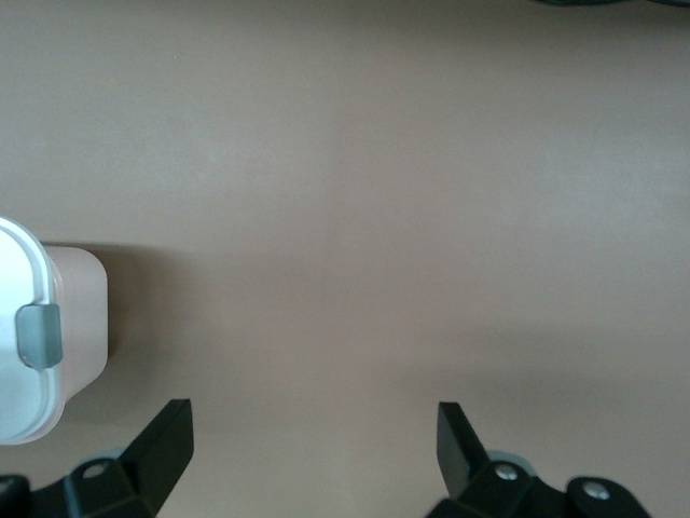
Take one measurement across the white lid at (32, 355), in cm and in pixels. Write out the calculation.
Real span ≈ 22.4 cm
Edge pixels: (32, 234), (32, 439)
Span in pixels = 439 − 234 = 205 px
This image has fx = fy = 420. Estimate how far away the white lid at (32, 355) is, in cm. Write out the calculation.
Distance from the camera = focal length × real span ÷ span in pixels = 420 × 22.4 ÷ 205 = 45.9 cm
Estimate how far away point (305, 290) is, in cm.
59.1
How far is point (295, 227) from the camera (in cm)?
58.3
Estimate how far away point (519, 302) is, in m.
0.587
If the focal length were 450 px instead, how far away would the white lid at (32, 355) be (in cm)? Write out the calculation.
Distance from the camera = focal length × real span ÷ span in pixels = 450 × 22.4 ÷ 205 = 49.2 cm
